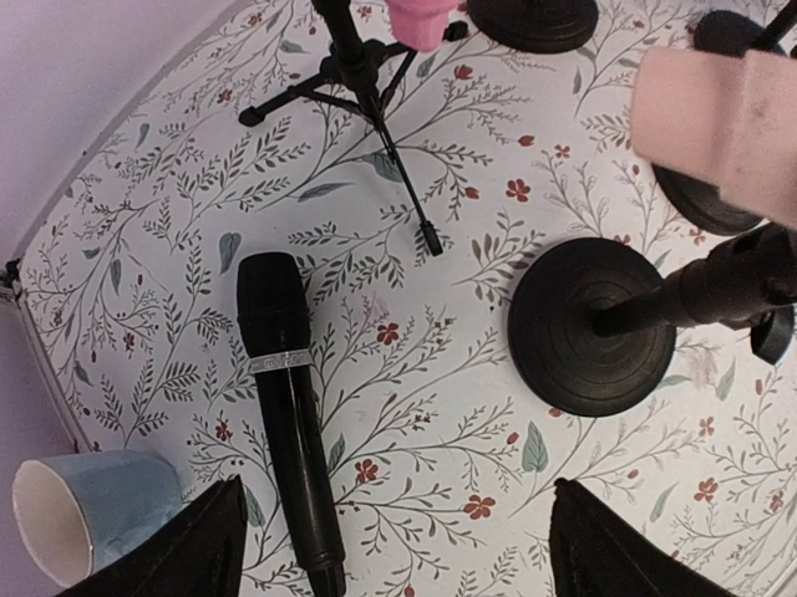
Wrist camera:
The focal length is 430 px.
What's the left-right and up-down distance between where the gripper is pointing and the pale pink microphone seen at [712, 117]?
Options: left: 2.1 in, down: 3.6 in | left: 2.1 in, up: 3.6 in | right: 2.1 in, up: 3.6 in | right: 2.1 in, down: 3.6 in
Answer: right: 2.1 in, up: 3.6 in
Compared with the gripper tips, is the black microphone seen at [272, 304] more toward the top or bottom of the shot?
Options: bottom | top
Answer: top
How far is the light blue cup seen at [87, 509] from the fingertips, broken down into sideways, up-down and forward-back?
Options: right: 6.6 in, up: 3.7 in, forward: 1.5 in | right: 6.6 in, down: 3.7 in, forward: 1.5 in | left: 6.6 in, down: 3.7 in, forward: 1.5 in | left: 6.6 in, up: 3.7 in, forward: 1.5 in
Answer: left: 6.6 in, down: 3.7 in, forward: 1.5 in
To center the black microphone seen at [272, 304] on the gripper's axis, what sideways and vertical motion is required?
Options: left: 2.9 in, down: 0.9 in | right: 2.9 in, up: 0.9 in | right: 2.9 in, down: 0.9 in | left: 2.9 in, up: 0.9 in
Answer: left: 2.9 in, down: 0.9 in
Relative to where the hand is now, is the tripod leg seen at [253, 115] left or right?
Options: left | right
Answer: left
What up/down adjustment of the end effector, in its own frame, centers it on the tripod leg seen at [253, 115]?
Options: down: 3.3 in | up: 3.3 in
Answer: up: 3.3 in
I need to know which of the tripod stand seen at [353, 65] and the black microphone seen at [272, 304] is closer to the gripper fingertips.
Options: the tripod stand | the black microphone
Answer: the black microphone
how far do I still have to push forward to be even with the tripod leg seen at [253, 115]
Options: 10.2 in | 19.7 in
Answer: 10.2 in
